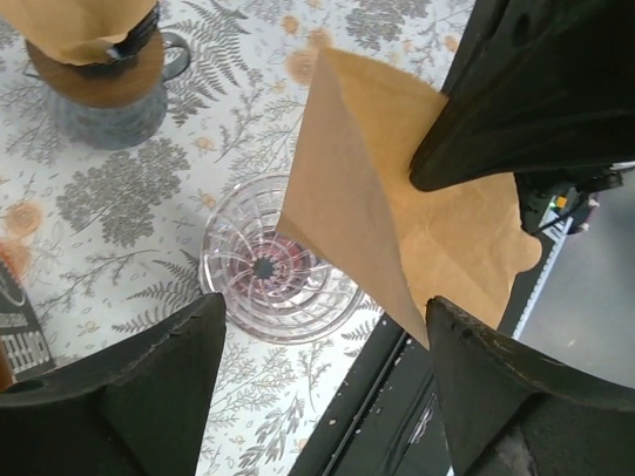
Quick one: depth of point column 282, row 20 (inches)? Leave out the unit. 21.2
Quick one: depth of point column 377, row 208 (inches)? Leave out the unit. 6.3
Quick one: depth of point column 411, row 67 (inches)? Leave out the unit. 23.0
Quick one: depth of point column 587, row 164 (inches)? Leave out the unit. 5.8
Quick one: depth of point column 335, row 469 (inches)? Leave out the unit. 18.6
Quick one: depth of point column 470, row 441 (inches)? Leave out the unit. 4.0
